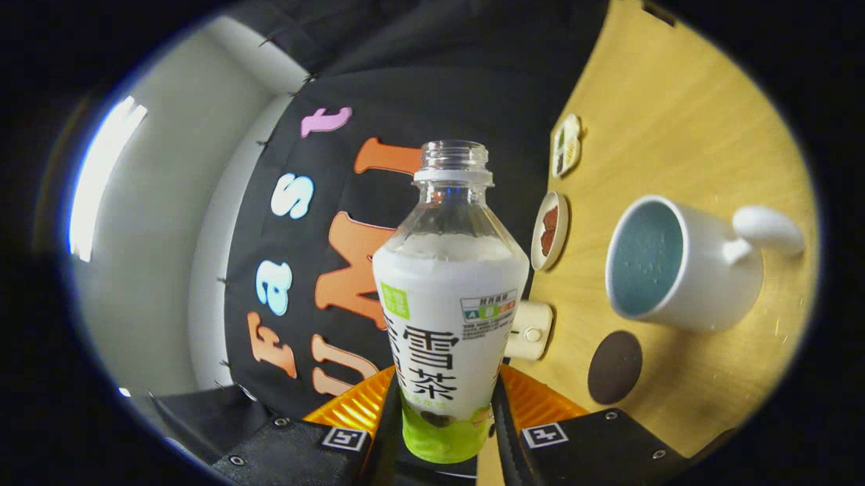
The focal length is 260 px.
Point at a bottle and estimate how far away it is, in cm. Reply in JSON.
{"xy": [451, 264], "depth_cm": 7.5}
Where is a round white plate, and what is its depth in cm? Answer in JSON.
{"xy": [542, 262], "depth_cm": 53.2}
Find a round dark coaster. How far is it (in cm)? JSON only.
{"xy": [615, 364], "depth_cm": 20.9}
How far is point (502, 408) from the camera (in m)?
0.09
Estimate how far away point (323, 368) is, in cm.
74.9
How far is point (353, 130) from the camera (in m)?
0.82
